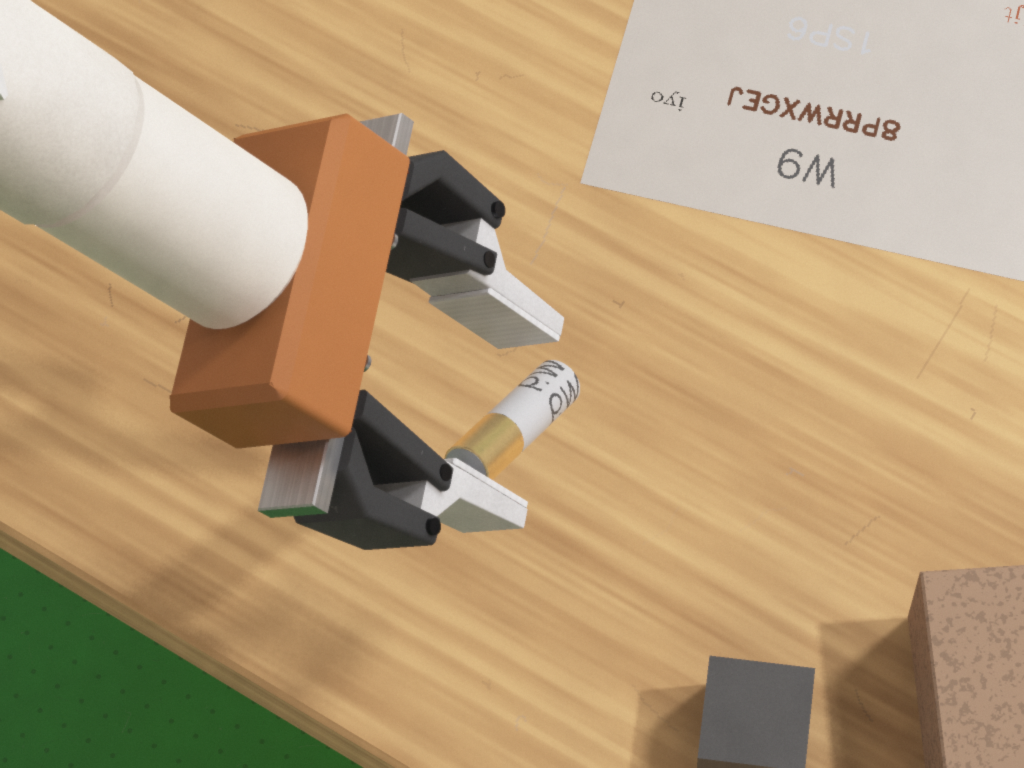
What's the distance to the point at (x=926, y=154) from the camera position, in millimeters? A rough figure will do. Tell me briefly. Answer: Roughly 898 millimetres from the viewpoint.
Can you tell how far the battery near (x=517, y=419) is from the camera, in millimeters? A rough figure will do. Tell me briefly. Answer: Maybe 749 millimetres.
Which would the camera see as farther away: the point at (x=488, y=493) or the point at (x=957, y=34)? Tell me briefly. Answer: The more distant is the point at (x=957, y=34).
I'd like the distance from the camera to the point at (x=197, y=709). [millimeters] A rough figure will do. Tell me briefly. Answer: About 1687 millimetres.
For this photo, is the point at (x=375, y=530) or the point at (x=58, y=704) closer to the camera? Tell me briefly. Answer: The point at (x=375, y=530) is closest.
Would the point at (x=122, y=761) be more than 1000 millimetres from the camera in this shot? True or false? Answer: True
